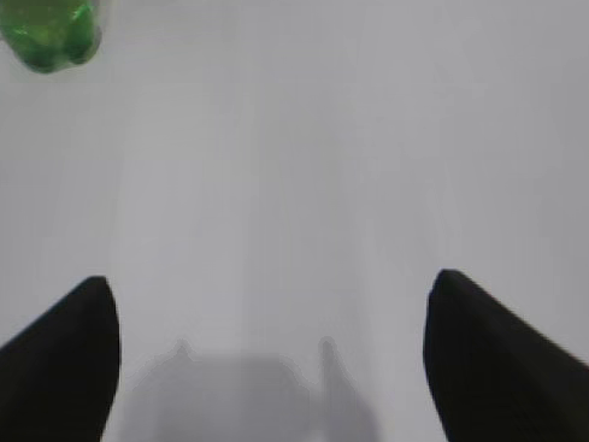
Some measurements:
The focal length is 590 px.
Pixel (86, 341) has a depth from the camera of 4.0 in.
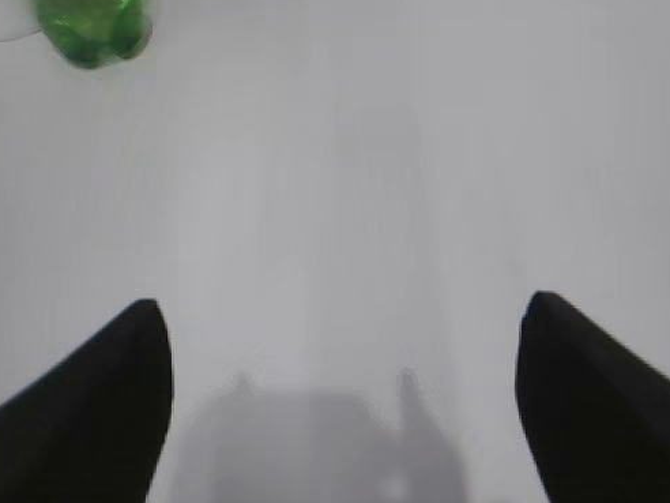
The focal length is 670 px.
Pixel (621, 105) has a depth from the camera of 13.8 in.
